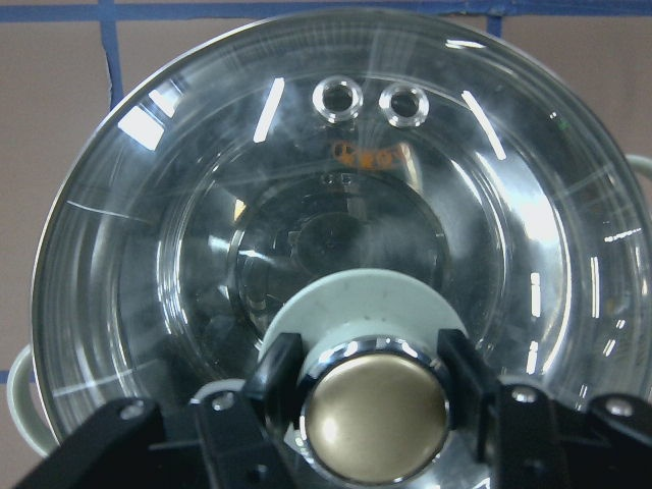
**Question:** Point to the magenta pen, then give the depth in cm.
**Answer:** I can't see the magenta pen here.

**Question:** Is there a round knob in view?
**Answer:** Yep.

